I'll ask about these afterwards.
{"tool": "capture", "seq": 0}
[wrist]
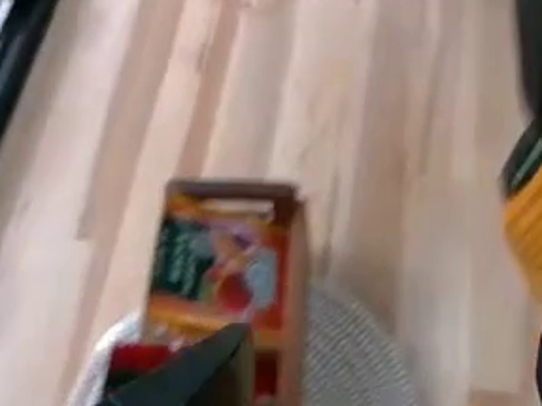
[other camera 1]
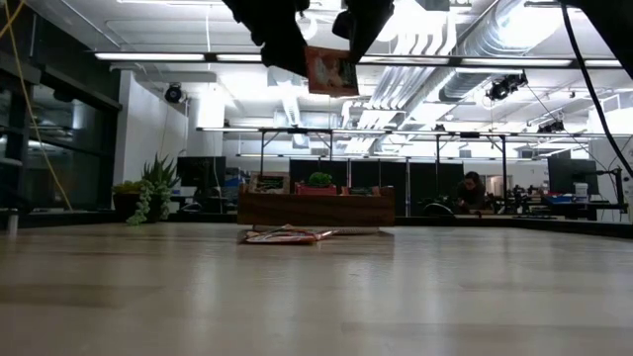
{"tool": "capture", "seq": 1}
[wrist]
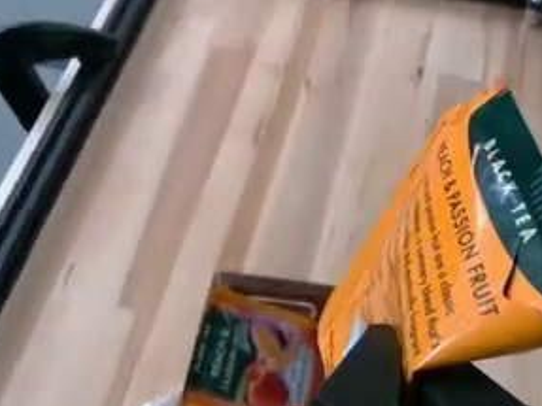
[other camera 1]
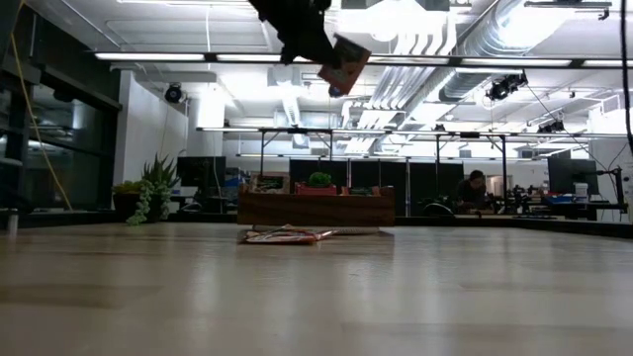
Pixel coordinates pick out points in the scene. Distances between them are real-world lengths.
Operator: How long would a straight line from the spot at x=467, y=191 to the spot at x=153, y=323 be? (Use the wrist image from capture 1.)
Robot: 323 mm
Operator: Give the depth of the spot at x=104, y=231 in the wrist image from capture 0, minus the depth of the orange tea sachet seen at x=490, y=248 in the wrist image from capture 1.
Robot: 320 mm
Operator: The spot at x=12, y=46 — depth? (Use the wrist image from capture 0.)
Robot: 471 mm
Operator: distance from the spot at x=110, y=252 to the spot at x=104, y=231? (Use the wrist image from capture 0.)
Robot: 15 mm
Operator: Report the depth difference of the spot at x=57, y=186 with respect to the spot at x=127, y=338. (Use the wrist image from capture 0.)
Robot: 64 mm
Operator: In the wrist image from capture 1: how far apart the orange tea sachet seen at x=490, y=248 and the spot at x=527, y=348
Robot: 15 mm
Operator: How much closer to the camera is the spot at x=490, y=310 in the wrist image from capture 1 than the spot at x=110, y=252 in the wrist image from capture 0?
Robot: 318 mm
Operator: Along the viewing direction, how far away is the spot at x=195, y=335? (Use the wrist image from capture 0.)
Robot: 300 mm
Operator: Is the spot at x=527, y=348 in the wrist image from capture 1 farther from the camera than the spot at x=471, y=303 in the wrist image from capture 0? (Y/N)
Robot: N
